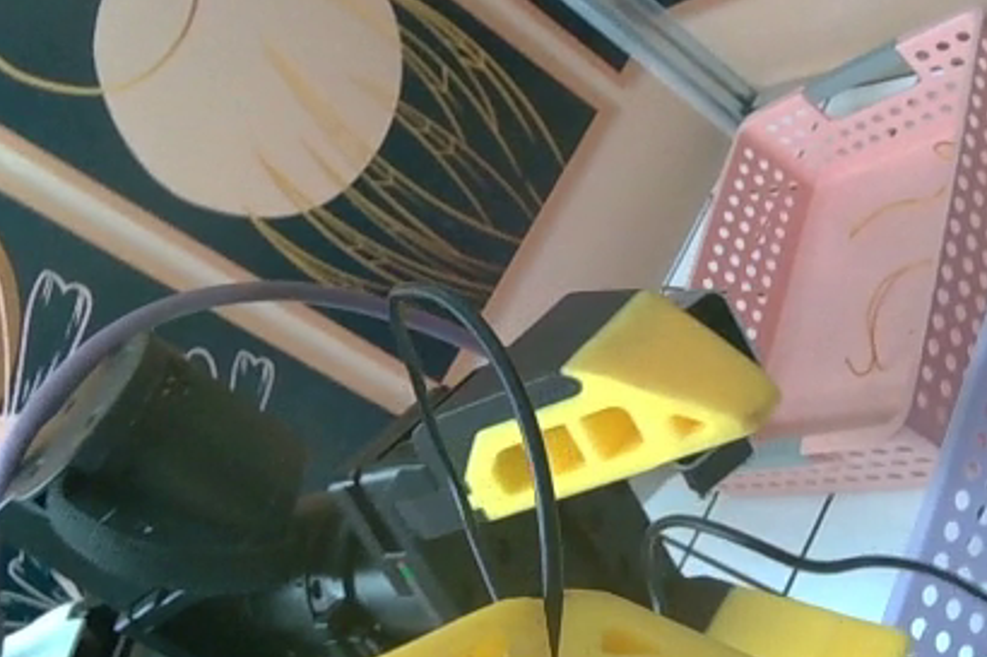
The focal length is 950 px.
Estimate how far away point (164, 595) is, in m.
0.28
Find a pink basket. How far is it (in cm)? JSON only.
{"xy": [858, 229], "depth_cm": 67.7}
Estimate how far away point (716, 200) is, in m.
0.70
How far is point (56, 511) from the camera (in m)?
0.24
